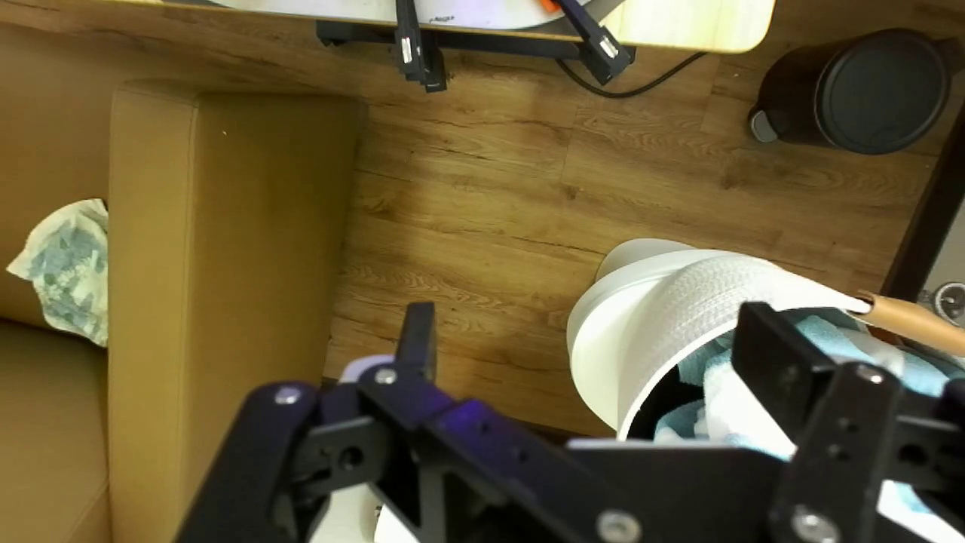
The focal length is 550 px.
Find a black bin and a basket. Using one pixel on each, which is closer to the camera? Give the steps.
Black bin: pixel (882, 90), depth ≈ 92.6 cm
Basket: pixel (701, 309), depth ≈ 61.6 cm
Comparison: 61.6 < 92.6
Closer to the camera: basket
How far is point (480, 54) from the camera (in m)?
1.233
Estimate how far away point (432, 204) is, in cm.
135.4
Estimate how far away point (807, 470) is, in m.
0.080
